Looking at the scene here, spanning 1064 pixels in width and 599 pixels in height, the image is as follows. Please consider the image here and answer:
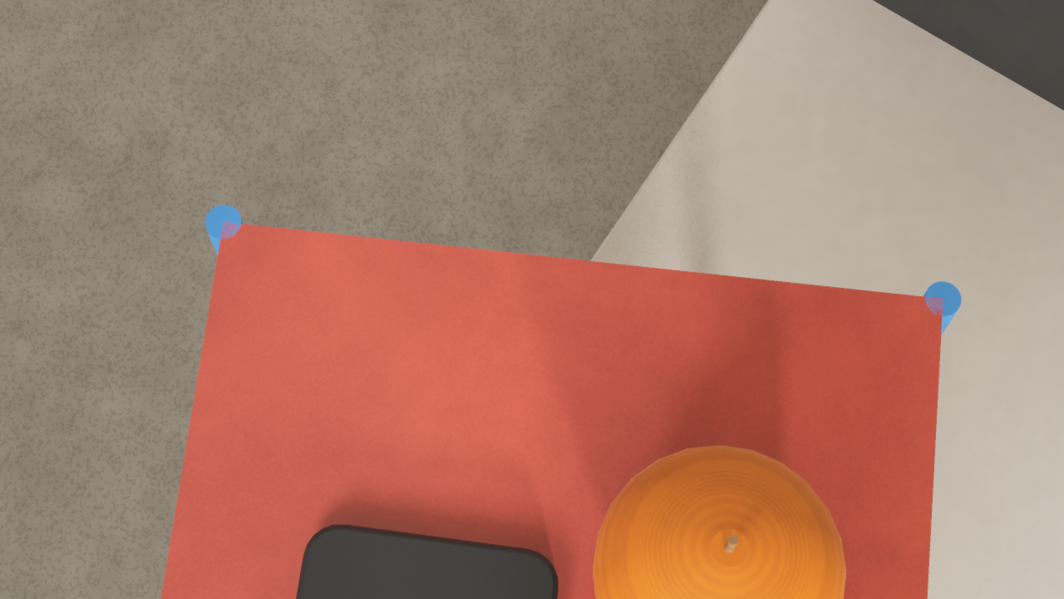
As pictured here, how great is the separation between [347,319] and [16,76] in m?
1.824

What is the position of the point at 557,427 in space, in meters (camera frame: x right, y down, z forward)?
(0.007, 0.036, 0.599)

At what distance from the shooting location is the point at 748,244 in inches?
50.93

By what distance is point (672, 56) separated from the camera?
2.353 m

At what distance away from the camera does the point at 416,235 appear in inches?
89.96

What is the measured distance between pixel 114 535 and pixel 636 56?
766mm

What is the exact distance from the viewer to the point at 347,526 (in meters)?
0.583

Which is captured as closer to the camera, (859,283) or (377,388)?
(377,388)

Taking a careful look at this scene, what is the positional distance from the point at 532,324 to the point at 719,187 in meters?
0.710

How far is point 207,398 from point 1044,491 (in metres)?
0.761

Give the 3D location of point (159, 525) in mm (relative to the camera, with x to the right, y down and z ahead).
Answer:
(-384, 232, 2185)

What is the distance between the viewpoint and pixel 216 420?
1.965ft

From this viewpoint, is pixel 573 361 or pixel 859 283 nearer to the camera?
pixel 573 361

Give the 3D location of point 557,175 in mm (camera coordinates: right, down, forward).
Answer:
(28, -135, 2308)

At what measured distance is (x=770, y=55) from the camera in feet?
4.373

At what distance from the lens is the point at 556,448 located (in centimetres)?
59.7

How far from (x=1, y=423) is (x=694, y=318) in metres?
1.721

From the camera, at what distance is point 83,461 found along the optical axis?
2.205 meters

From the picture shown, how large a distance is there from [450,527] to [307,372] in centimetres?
6.1

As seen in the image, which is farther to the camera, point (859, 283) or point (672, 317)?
point (859, 283)

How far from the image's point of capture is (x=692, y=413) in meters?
0.601
